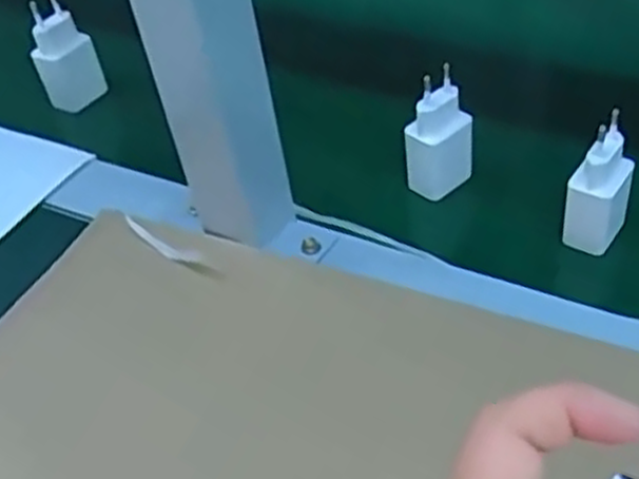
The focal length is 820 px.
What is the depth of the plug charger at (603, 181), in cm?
47.4
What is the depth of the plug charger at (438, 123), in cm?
51.6
